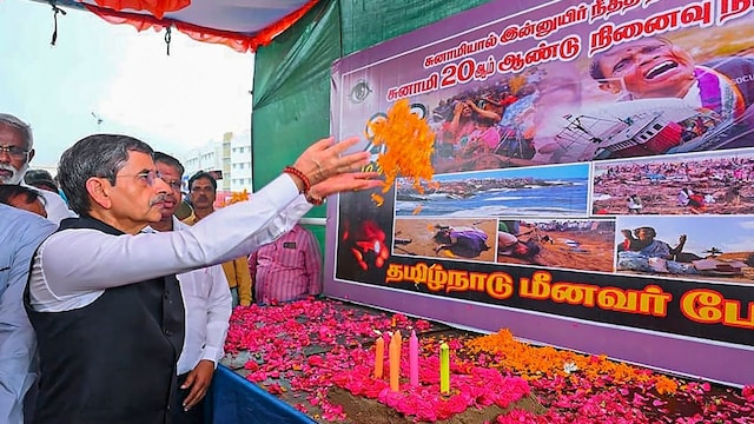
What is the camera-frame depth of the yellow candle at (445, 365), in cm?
168.7
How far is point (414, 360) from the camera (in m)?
1.753
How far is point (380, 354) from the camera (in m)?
1.850
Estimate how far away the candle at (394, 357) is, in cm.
172.4
